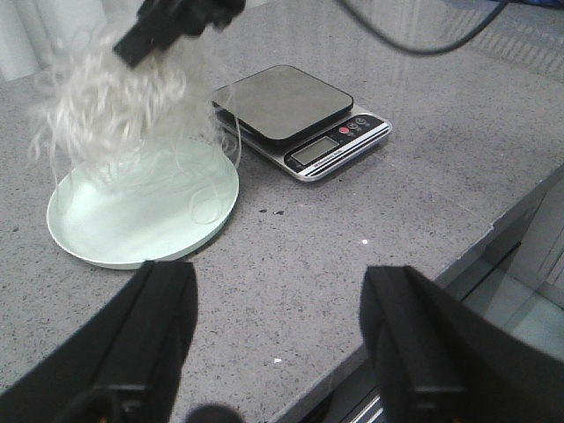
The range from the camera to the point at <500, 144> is 50.5 cm.
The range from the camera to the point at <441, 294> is 9.2 cm.
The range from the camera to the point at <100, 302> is 35.9 cm.
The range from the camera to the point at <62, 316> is 35.0 cm.
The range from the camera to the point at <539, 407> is 6.0 cm.
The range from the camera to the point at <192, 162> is 47.2 cm.
